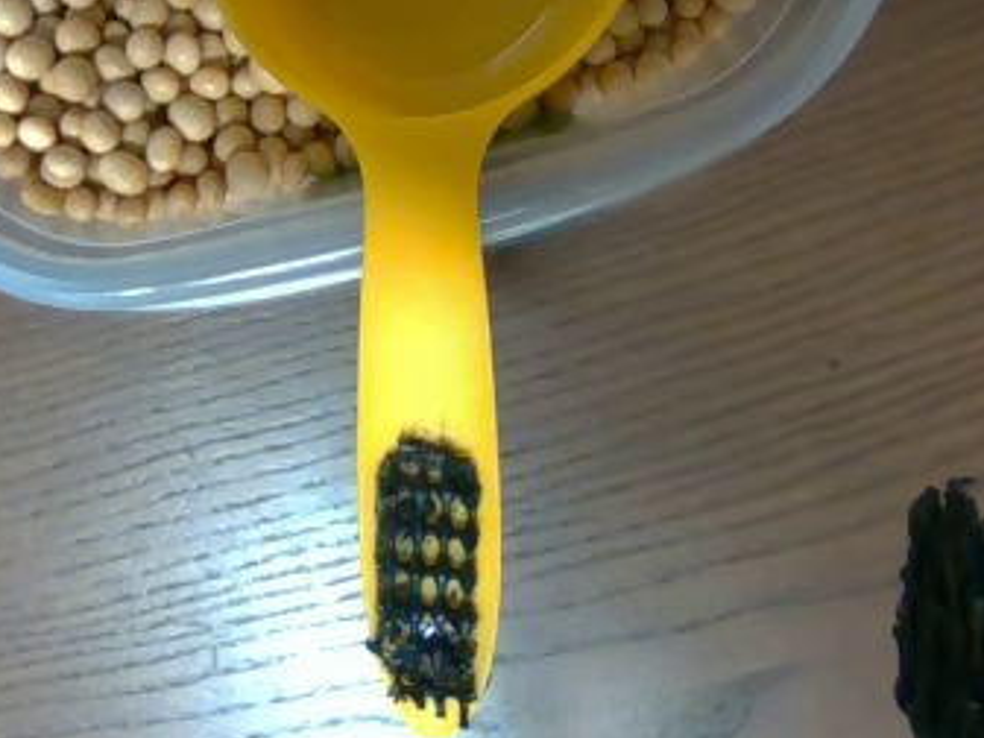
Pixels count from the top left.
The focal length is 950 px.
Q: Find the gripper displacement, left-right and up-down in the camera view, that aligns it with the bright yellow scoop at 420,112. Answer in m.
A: Adjust 0.003 metres right and 0.036 metres up.
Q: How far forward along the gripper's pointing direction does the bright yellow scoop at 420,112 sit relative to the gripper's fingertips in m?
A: 0.065 metres or so.
